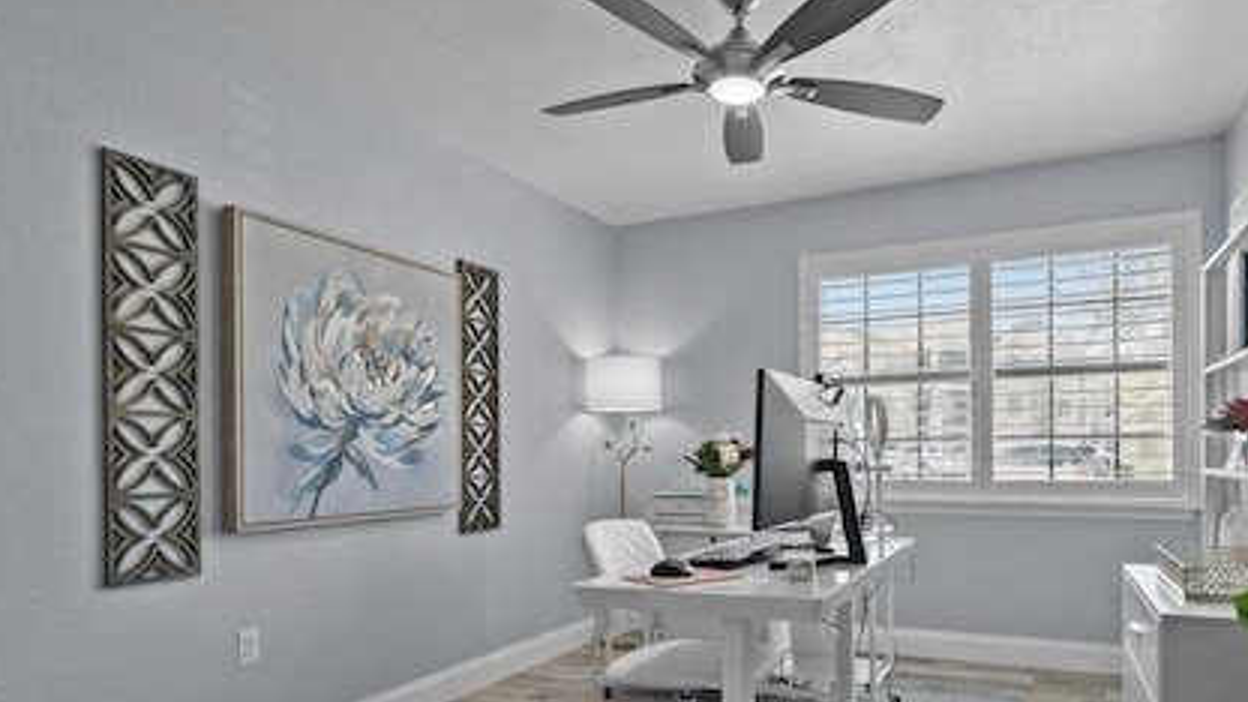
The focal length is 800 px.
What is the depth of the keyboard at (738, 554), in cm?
235.1
